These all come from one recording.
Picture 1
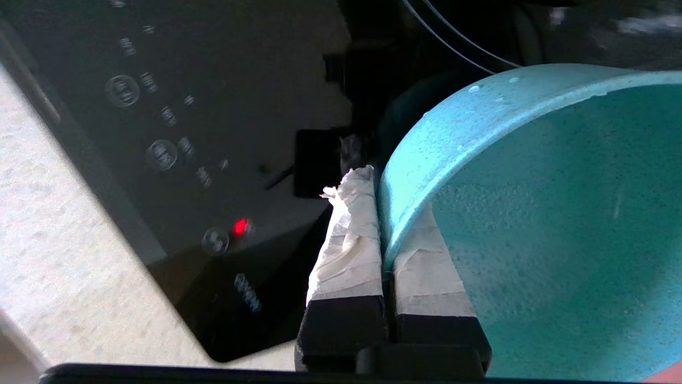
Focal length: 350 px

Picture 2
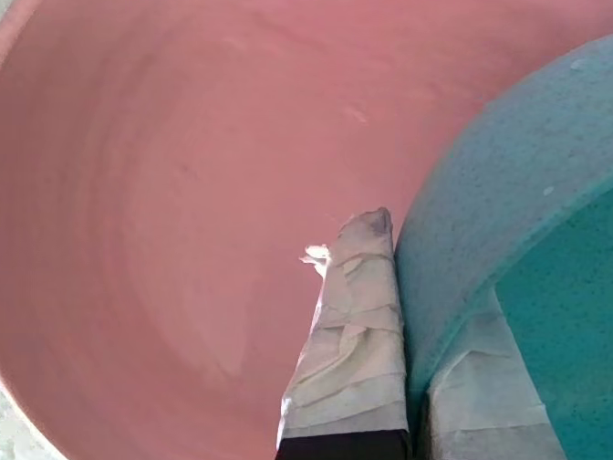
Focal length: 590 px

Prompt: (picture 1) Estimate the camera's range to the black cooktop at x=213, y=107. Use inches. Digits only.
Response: 6.5

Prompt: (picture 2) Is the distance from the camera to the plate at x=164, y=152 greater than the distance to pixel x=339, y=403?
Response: Yes.

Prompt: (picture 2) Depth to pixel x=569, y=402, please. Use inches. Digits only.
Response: 6.6

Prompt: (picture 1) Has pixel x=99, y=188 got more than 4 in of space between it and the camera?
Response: Yes.

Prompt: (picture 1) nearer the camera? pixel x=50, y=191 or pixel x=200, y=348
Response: pixel x=50, y=191

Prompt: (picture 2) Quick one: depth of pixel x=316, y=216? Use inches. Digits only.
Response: 7.9

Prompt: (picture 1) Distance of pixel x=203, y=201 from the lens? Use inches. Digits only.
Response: 6.9

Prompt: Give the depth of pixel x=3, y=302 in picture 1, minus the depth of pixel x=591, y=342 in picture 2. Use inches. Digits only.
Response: 1.1

